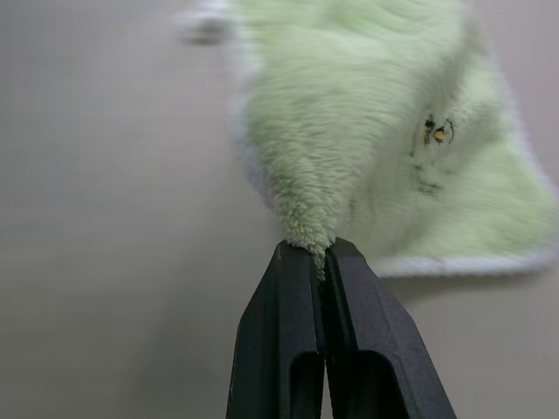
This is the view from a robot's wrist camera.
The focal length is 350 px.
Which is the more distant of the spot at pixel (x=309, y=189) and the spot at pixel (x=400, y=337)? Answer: The spot at pixel (x=309, y=189)
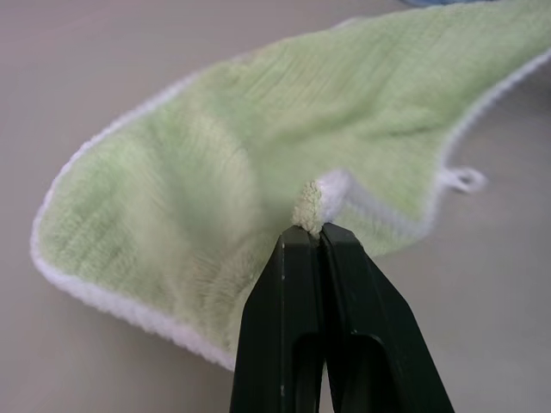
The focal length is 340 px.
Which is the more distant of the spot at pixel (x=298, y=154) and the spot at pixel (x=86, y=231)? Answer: The spot at pixel (x=298, y=154)
